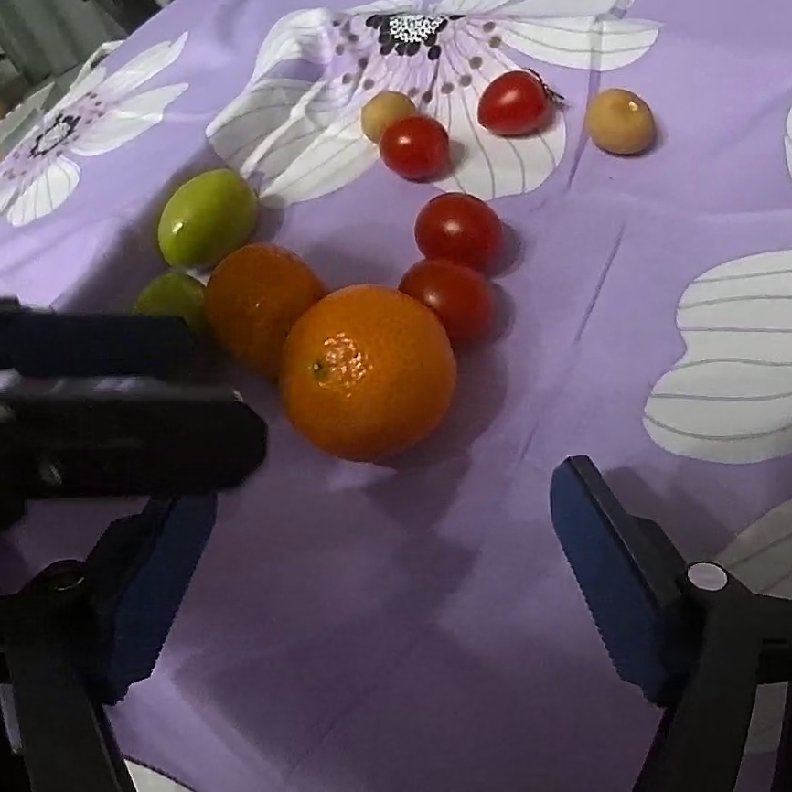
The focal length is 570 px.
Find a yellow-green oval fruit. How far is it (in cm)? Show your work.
Position in the image: (210, 213)
Opposite edges: (161, 251), (249, 187)
Apparent size = sqrt((249 - 161)^2 + (251 - 187)^2) = 109 px
Real size: about 4.4 cm
Distance from the camera = focal length * real size / apparent size = 570 * 4.4 / 109 = 23.0 cm
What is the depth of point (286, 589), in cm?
13.8
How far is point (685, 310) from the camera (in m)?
0.156
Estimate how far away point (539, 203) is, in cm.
20.2
